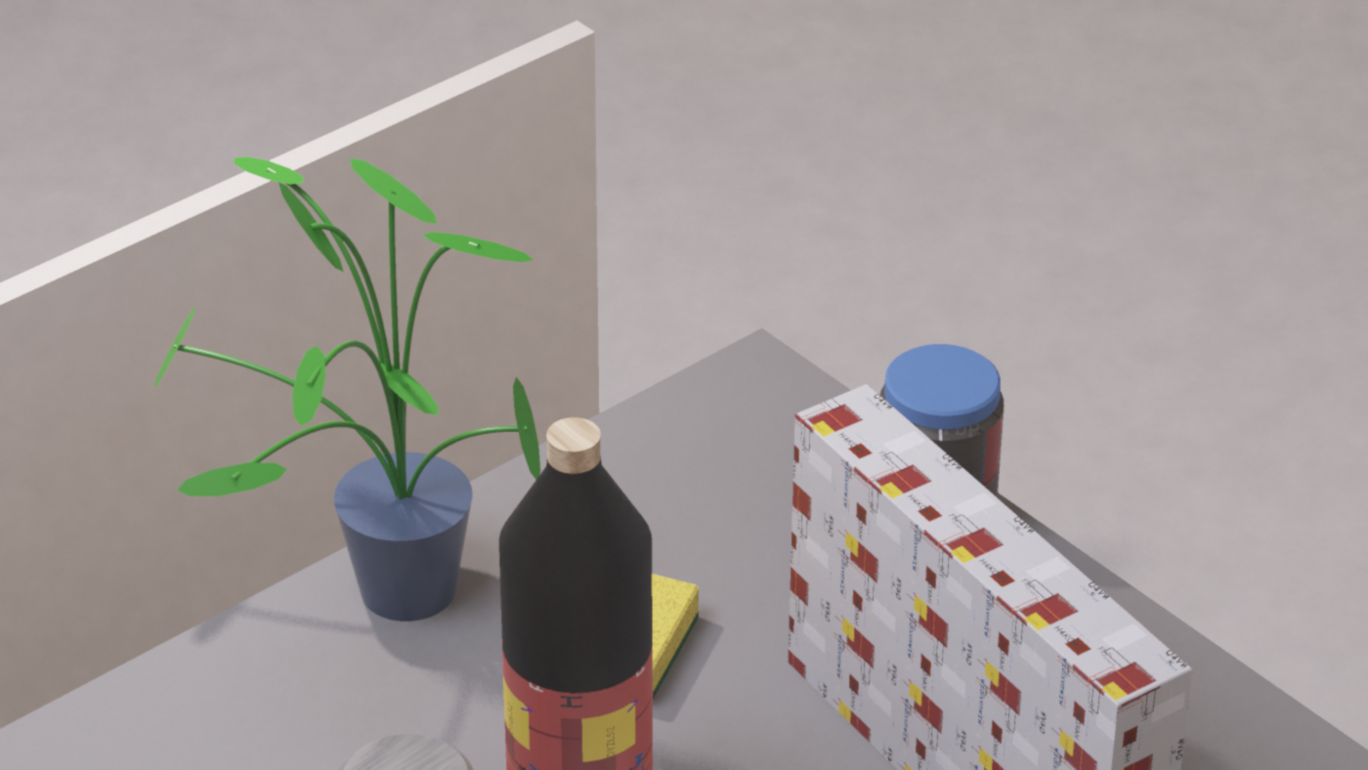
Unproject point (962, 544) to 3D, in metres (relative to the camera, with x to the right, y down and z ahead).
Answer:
(0.162, 0.093, 2.203)

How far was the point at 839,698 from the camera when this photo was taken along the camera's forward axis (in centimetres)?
238.1

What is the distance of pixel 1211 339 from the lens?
12.308ft

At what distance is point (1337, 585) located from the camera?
3.462 metres

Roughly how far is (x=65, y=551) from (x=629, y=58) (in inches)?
64.13

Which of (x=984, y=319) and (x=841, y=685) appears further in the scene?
(x=984, y=319)

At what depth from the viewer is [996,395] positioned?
245.7 cm

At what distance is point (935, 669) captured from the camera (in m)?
2.262

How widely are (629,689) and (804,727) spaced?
0.721 feet

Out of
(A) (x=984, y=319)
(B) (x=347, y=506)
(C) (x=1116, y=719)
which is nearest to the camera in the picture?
(C) (x=1116, y=719)

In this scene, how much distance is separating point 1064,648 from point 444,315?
0.779 metres

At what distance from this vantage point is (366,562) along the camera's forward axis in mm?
2423

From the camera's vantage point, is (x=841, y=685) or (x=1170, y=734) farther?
(x=841, y=685)

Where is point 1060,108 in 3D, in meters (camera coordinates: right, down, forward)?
(0.405, -0.297, 4.070)

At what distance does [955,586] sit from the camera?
2206 mm

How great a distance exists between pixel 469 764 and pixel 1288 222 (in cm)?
181.6

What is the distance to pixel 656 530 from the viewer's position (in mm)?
2529
